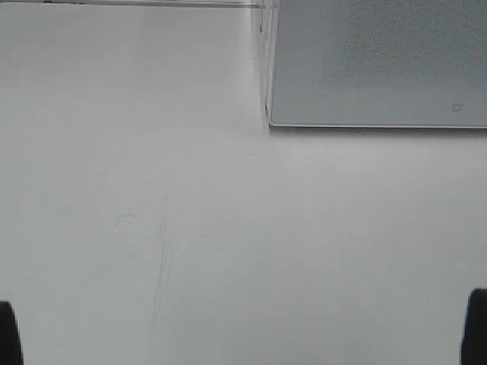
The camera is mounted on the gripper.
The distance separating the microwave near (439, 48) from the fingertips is 40.8 cm.
